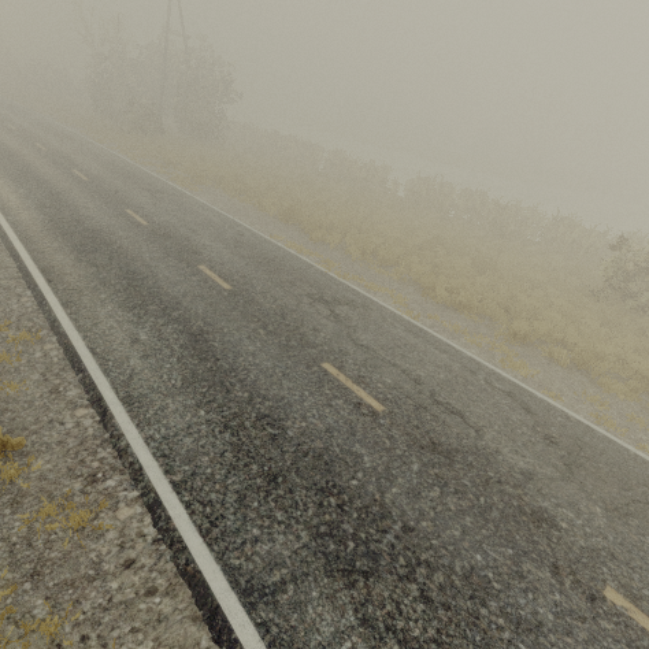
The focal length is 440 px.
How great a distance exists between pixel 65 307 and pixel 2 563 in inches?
211

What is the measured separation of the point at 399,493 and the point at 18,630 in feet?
14.1

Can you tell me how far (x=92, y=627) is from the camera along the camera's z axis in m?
3.98

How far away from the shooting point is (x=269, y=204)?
18830mm

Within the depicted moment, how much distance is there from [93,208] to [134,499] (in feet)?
38.3

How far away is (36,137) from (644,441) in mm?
28283

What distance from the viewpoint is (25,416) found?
6.00 m

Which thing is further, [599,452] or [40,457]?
[599,452]

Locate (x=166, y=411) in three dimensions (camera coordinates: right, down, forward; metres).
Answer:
(-2.37, 1.29, 6.41)

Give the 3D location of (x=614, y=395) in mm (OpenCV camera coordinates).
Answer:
(6354, 1544, 10111)

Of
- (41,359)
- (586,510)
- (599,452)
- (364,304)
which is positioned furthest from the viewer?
(364,304)

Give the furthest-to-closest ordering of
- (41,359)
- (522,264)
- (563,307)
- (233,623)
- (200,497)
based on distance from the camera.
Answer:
(522,264) → (563,307) → (41,359) → (200,497) → (233,623)

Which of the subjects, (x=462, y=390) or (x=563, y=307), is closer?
(x=462, y=390)

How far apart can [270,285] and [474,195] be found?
2056cm

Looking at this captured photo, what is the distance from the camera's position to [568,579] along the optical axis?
207 inches

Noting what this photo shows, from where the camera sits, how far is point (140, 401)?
650 centimetres

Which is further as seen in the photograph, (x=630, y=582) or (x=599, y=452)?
(x=599, y=452)

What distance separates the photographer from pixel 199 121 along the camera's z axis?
101 feet

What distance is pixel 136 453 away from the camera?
567 centimetres

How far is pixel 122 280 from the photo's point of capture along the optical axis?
386 inches

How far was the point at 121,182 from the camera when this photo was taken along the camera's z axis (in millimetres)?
17378

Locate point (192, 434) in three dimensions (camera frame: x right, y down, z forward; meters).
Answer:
(-1.88, 1.55, 6.10)
